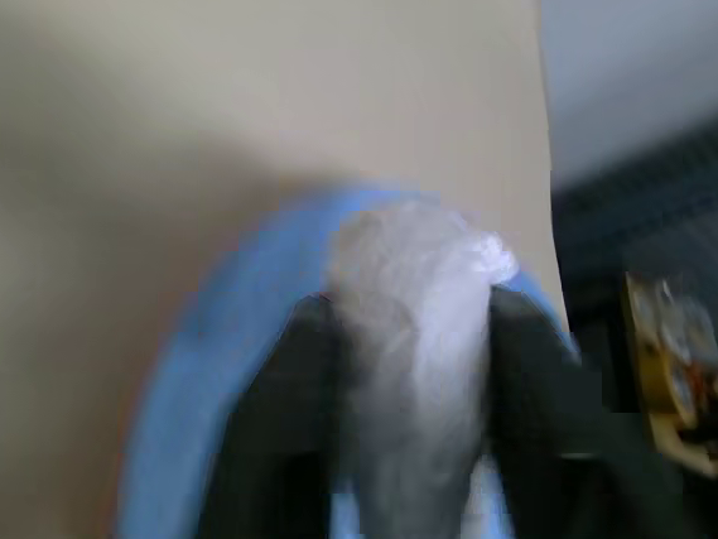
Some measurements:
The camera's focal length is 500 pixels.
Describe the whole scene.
A blurry close-up shows dark gripper fingers on either side of a crumpled whitish wad, with a rounded blue object behind it. They are over a plain beige surface whose edge runs down the right side. Beyond that edge are a pale grey area, dark shapes and a yellowish item.

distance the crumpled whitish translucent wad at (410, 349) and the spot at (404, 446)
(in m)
Roughly 0.014 m

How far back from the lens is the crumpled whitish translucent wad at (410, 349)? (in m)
Roughly 0.070 m

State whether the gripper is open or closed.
The gripper looks partly closed, with its fingers on either side of the whitish wad.

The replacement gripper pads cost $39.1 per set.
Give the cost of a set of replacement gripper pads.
$39.1 per set

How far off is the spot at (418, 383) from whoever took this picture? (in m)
Roughly 0.070 m

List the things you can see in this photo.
A crumpled whitish wad, dark gripper fingers, a round blue object, a pale beige surface, and a yellowish item with pale round shapes at the right.

